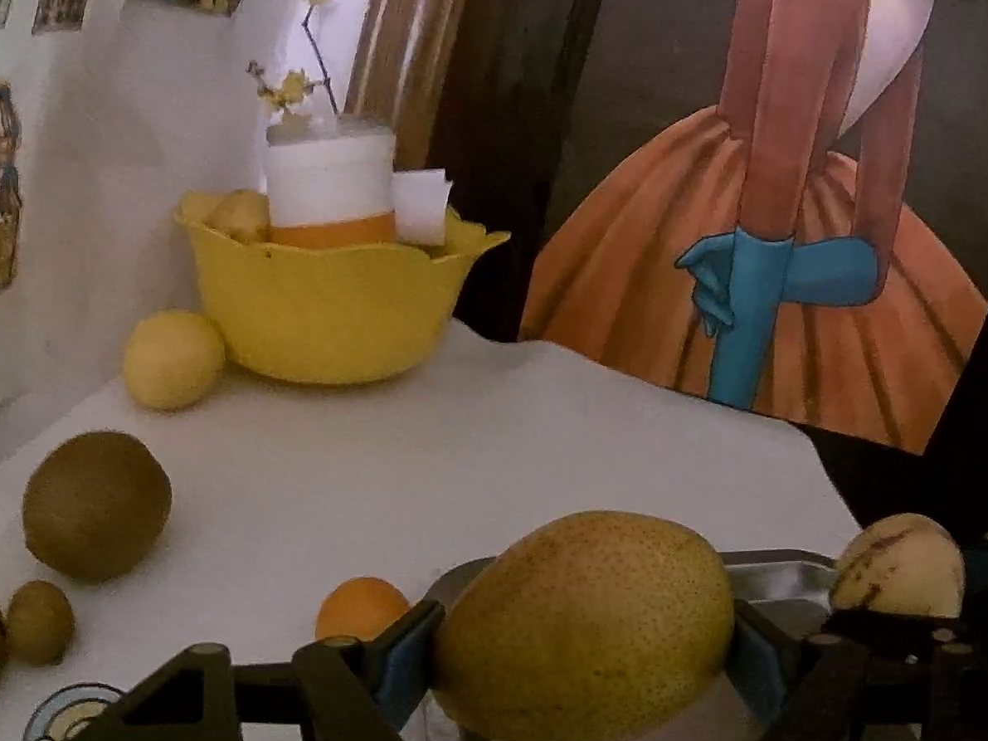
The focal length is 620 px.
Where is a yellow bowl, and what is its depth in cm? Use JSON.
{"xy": [343, 315], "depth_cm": 31.3}
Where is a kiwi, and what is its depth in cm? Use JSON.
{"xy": [99, 499], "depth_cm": 17.2}
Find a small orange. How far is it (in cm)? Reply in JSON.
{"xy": [361, 607], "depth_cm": 18.5}
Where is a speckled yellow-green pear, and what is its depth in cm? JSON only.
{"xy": [596, 631], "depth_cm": 11.3}
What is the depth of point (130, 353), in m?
0.268
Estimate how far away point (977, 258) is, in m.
0.670
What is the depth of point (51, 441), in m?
0.233
